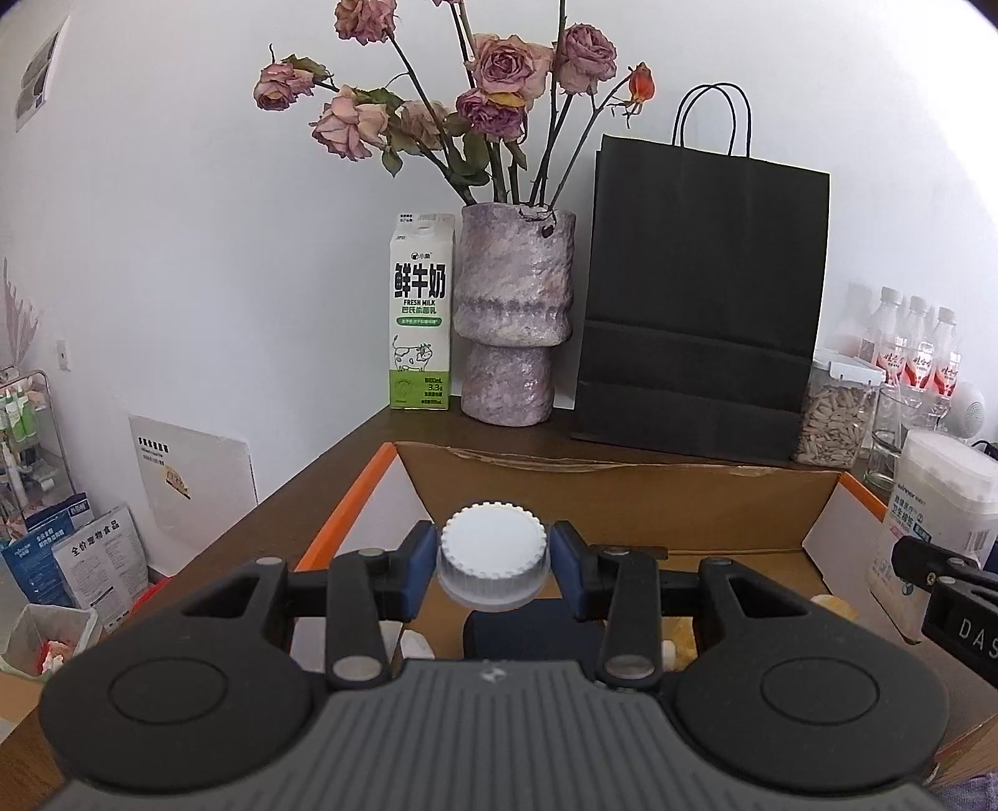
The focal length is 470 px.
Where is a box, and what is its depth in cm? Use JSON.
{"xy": [424, 237], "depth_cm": 49.4}
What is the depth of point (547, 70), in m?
0.329
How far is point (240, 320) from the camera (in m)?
0.699
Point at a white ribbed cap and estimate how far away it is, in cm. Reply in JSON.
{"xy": [493, 547], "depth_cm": 14.3}
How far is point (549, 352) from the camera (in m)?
0.519
